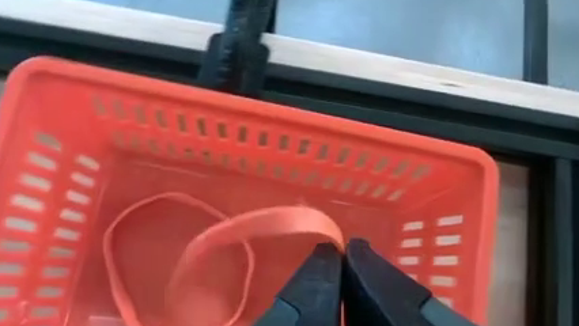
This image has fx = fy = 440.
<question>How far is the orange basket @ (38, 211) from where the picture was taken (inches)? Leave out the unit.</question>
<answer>5.8</answer>
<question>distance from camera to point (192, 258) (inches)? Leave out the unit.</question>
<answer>6.8</answer>
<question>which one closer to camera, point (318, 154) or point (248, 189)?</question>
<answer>point (318, 154)</answer>
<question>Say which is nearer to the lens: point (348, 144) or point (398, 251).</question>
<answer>point (348, 144)</answer>
